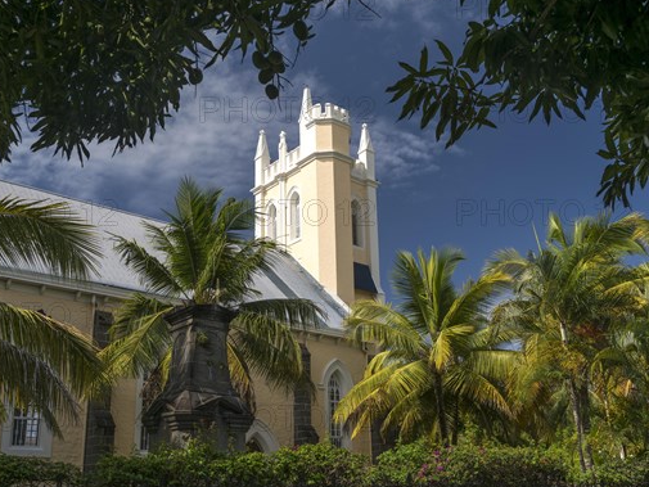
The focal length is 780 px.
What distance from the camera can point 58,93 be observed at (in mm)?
4459

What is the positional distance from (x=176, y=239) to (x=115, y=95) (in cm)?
1166

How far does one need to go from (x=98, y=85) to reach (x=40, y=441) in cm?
1895

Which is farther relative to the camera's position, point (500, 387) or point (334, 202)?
point (334, 202)

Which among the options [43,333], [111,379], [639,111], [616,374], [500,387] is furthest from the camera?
[500,387]

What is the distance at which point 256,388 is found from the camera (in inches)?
1064

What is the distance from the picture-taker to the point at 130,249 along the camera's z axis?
1692 centimetres

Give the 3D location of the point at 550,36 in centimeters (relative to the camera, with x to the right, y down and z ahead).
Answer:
(136, -125, 472)

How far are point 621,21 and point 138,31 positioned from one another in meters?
2.66

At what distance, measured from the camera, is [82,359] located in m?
11.1

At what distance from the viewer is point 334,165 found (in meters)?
37.3

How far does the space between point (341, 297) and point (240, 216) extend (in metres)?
18.7

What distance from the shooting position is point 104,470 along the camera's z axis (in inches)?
393

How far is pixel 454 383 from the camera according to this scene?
2187 cm

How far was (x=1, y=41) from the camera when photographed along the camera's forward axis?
4.18 metres

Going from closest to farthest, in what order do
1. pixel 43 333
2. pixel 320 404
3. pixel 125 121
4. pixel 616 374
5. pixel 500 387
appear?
pixel 125 121, pixel 43 333, pixel 616 374, pixel 500 387, pixel 320 404

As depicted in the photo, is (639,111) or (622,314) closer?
(639,111)

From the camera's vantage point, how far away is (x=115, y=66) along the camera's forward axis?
4750 millimetres

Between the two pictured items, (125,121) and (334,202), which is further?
(334,202)

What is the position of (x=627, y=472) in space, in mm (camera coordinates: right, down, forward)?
(5475, 4130, 14105)

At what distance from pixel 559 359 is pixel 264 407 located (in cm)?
1305

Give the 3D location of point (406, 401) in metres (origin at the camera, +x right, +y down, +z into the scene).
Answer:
(2.31, 4.44, 21.97)

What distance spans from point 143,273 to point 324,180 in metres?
20.4
